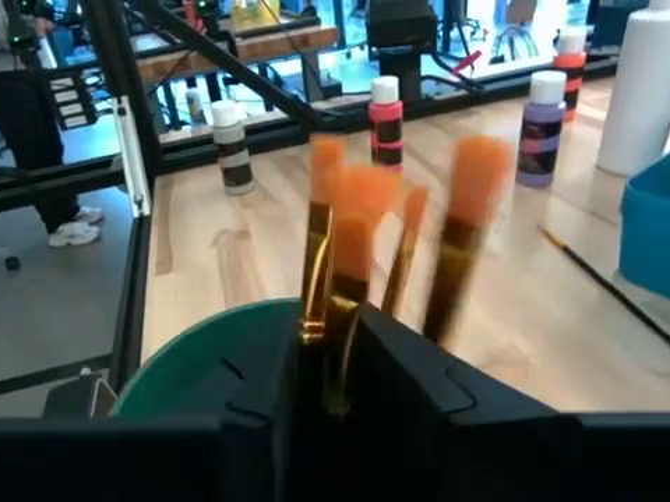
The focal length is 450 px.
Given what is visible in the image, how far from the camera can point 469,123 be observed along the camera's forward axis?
1.987 feet

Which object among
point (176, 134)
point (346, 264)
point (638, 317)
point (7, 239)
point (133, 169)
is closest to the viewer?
point (346, 264)

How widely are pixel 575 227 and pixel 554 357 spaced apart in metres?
0.151

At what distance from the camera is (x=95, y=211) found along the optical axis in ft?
7.354

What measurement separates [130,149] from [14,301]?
5.528ft

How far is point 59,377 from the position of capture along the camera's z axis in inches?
53.98

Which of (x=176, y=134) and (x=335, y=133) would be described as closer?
(x=335, y=133)

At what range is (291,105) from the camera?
0.580 meters

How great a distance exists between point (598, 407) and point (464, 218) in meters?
0.198

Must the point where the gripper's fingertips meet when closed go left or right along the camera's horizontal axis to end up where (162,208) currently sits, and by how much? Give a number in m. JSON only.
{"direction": "left", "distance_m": 0.191}

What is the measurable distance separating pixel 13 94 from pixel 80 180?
149.8 cm

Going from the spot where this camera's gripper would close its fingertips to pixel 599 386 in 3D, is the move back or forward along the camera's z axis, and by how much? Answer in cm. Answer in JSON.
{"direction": "forward", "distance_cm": 14.5}

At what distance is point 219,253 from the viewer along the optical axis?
0.401 m

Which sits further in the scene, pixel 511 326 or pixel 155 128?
pixel 155 128

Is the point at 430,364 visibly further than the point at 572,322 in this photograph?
No

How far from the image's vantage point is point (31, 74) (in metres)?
1.375

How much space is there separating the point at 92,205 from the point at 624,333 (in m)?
2.630

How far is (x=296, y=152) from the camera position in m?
0.588

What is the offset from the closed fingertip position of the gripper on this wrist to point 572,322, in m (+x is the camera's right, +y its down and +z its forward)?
(0.147, 0.027, 0.186)

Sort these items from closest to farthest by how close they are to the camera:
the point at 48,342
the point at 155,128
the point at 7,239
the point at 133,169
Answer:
the point at 133,169 → the point at 155,128 → the point at 48,342 → the point at 7,239

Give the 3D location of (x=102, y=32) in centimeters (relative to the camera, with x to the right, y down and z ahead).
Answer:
(-25.4, -24.0, 46.8)

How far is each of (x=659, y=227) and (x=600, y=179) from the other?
0.583 feet

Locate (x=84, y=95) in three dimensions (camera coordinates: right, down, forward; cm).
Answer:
(-84.6, -52.6, 144.2)

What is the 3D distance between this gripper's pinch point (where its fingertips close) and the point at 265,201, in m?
0.383

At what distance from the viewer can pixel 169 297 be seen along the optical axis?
13.82 inches

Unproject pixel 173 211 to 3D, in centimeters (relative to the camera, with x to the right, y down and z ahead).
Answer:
(-17.7, -4.4, 48.2)

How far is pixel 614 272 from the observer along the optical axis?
33.2 cm
